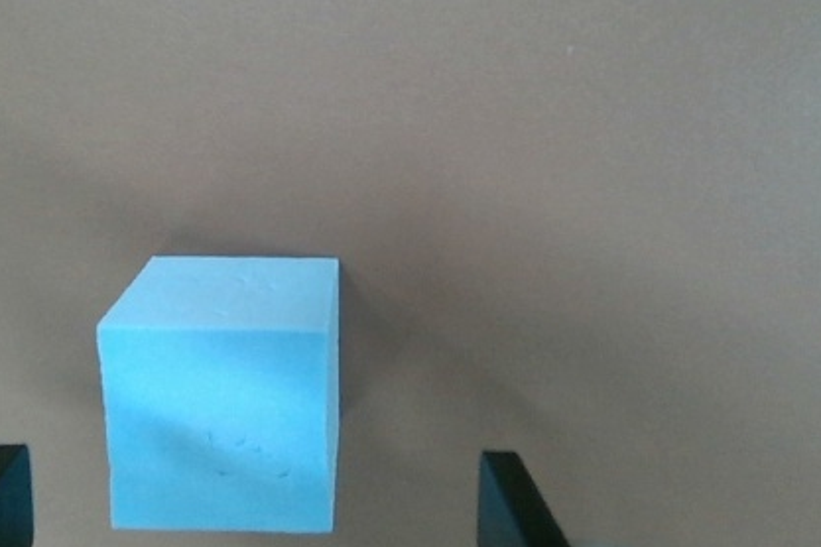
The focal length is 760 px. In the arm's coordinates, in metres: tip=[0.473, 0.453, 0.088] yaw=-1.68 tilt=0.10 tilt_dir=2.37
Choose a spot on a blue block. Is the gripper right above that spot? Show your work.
Blue block: pixel (223, 398)
Spot straight below the gripper: (276, 397)
Error right in the picture ≈ -0.014 m
Error up in the picture ≈ -0.001 m
Picture right, in the arm's axes = (cos(yaw), sin(yaw)) = (cos(-1.68), sin(-1.68)) = (-0.109, -0.994)
Picture up, in the arm's axes = (-sin(yaw), cos(yaw)) = (0.994, -0.109)
Move = error right · picture right + error up · picture up = -0.014 · (-0.109, -0.994) + (-0.001) · (0.994, -0.109) = (0.001, 0.014) m
Target = tip + move = (0.473, 0.453) + (0.001, 0.014) = (0.474, 0.467) m
Length of the move = √(0.001² + 0.014²) = 0.014 m
Lined up (within 0.02 m)? 0.014 < 0.02, so yes
